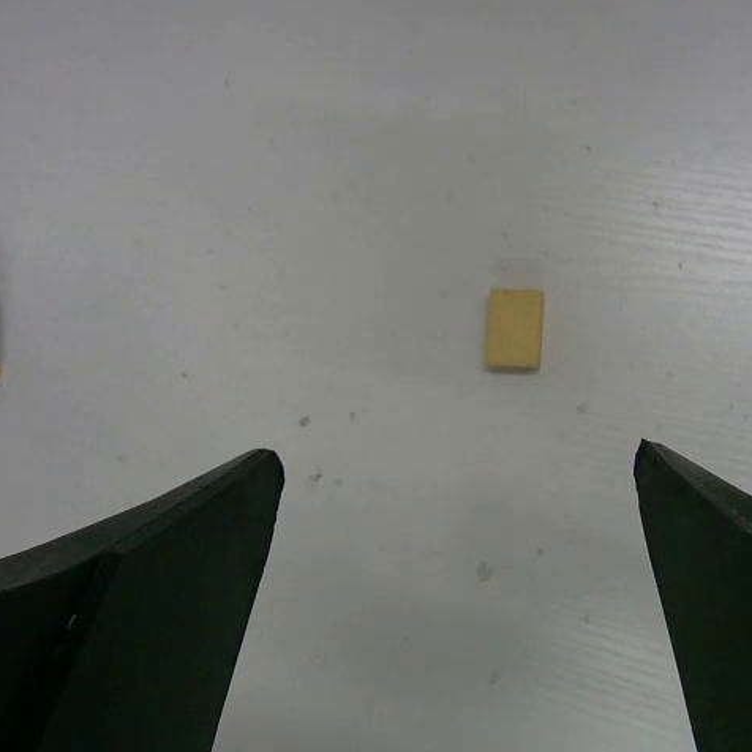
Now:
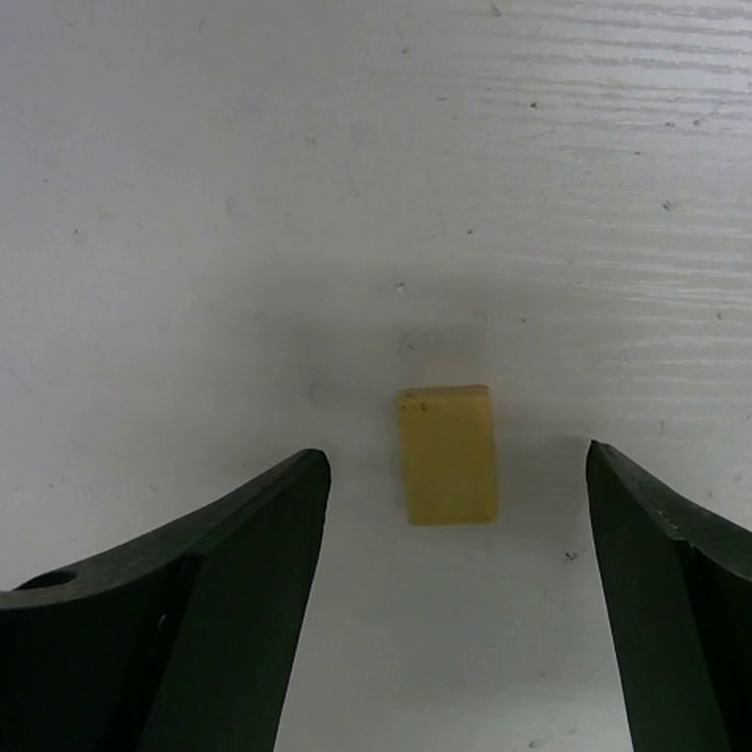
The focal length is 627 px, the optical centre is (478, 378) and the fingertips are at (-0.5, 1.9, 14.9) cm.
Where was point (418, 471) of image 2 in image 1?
[496, 329]
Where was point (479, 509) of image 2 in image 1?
[529, 356]
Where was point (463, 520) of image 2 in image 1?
[519, 366]
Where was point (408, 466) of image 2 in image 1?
[490, 326]
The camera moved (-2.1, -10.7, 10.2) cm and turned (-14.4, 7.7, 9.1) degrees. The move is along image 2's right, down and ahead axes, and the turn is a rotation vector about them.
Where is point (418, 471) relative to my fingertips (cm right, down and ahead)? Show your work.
Match in image 1: (496, 329)
Lens distortion: small
Corrected for the turn = (496, 329) rotated by (14.4, -7.7, -9.1) degrees = (388, 168)
Shift in y = 168 − 471 = -303 px
Pixels from centre = 168 − 378 = -210 px
Depth = (focal length × move down − pixels from centre × move ahead) / shift = (627 × (-10.7) − (-210) × 10.2) / (-303) = (-6708.9 − (-2142)) / (-303) = -4566.9 / (-303) = 15.1 cm
Right of the camera = (x − centre x) × depth / focal length = (418 − 478) × 15.1 / 627 = -1.4 cm
Down from the camera = (y − centre y) × depth / focal length = (471 − 378) × 15.1 / 627 = 2.2 cm
From the fingertips = (right, down, depth) − fingertips = (-1.4, 2.2, 15.1) − (-0.5, 1.9, 14.9) = (-0.9, 0.3, 0.2) cm
Is that point where the fingertips would close? yes
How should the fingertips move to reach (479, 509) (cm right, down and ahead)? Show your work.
Match in image 1: (529, 356)
Lens distortion: small
Corrected for the turn = (529, 356) rotated by (14.4, -7.7, -9.1) degrees = (428, 193)
Shift in y = 193 − 509 = -316 px
Pixels from centre = 193 − 378 = -185 px
Depth = (focal length × move down − pixels from centre × move ahead) / shift = (627 × (-10.7) − (-185) × 10.2) / (-316) = (-6708.9 − (-1887)) / (-316) = -4821.9 / (-316) = 15.3 cm
Right of the camera = (x − centre x) × depth / focal length = (479 − 478) × 15.3 / 627 = 0.0 cm
Down from the camera = (y − centre y) × depth / focal length = (509 − 378) × 15.3 / 627 = 3.2 cm
From the fingertips = (right, down, depth) − fingertips = (0.0, 3.2, 15.3) − (-0.5, 1.9, 14.9) = (0.5, 1.3, 0.4) cm
Is that point where the fingertips would close? maybe
